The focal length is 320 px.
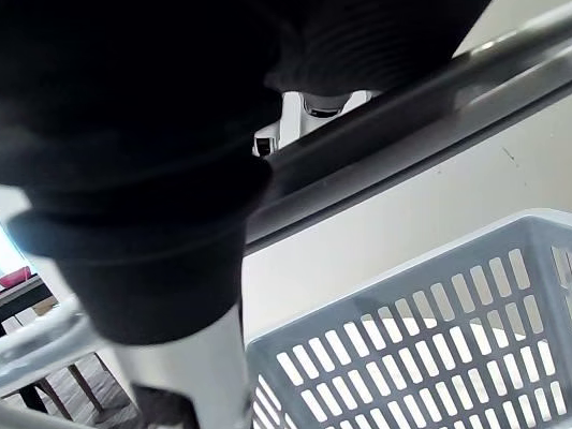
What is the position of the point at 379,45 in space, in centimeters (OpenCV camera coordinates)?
(1.8, -3.3, 6.4)

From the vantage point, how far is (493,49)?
0.237ft

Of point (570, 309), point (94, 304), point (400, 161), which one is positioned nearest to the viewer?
point (94, 304)

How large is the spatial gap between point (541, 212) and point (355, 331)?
0.536 feet

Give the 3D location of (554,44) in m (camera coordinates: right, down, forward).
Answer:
(0.061, -0.039, 0.076)

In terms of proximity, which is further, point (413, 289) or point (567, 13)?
point (413, 289)

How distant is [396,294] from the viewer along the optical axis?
0.253 m

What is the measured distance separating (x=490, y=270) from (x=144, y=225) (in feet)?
0.879

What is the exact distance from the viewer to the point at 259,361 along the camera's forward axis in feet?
0.871

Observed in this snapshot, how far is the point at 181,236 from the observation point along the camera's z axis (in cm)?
5.3

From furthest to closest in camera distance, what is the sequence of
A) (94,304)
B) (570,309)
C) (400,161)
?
(570,309) → (400,161) → (94,304)

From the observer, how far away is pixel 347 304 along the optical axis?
0.257 metres

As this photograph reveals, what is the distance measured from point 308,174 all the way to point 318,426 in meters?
0.282

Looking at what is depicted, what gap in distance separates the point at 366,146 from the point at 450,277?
8.31 inches

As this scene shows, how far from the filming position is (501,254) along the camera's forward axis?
0.799 feet

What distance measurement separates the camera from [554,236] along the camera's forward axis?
224 millimetres

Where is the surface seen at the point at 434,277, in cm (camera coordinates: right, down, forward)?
(11.1, 4.7, 24.9)

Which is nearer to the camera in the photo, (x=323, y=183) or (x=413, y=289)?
(x=323, y=183)

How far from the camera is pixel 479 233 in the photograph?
0.247 m

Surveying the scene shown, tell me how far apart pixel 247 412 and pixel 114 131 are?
0.080 m

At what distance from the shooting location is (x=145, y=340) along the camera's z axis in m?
0.062

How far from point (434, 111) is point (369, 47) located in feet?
0.071
